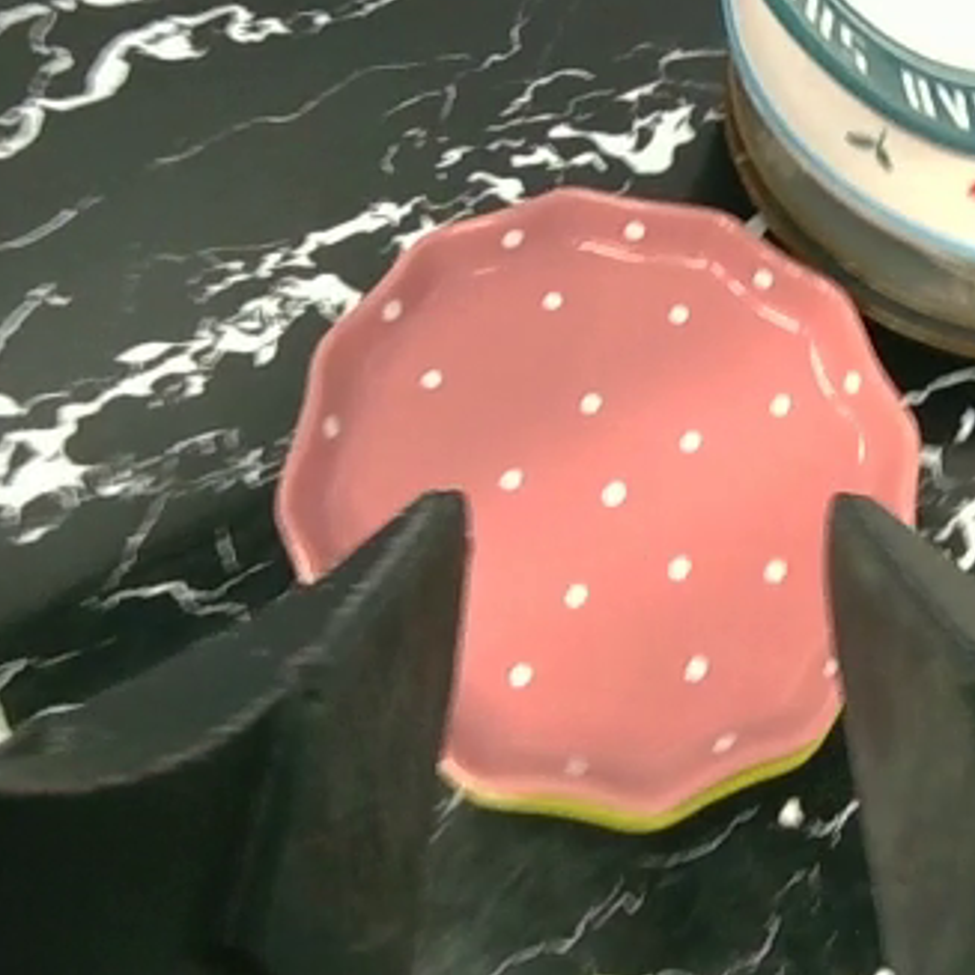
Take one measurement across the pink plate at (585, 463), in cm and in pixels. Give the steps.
Real span ≈ 20.0 cm
Opposite edges: (426, 237), (807, 756)
Span in the image = sqrt((807 - 426)^2 + (756 - 237)^2) = 644 px
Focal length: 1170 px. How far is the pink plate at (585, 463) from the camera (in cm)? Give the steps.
Distance from the camera = focal length * real span / span in the image = 1170 * 20.0 / 644 = 36.3 cm
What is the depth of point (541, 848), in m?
0.351
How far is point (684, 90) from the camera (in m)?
0.478
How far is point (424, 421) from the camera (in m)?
0.375
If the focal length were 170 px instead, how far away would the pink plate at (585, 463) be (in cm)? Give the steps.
Distance from the camera = focal length * real span / span in the image = 170 * 20.0 / 644 = 5.3 cm
